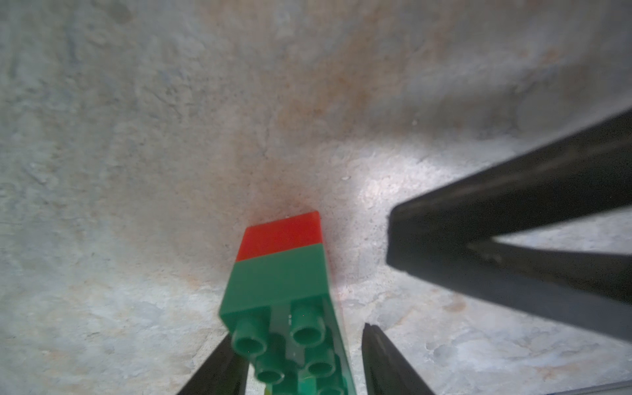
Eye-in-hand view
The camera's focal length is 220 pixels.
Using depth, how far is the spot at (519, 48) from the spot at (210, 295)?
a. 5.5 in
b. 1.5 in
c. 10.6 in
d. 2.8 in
a. 5.5 in
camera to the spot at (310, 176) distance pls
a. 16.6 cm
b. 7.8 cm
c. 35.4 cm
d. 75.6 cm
b. 7.8 cm
